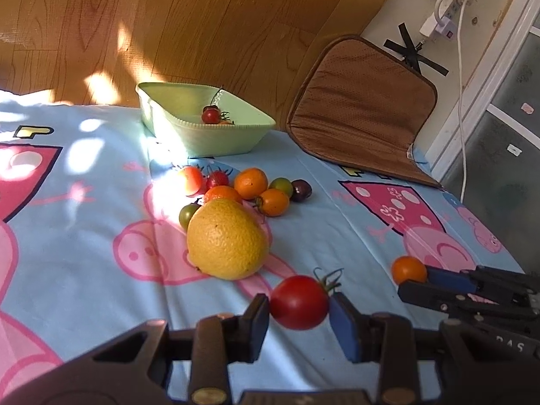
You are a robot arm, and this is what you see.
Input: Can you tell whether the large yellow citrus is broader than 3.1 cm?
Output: yes
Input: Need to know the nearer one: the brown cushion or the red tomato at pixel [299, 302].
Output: the red tomato
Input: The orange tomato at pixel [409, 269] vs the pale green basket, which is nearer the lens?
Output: the orange tomato
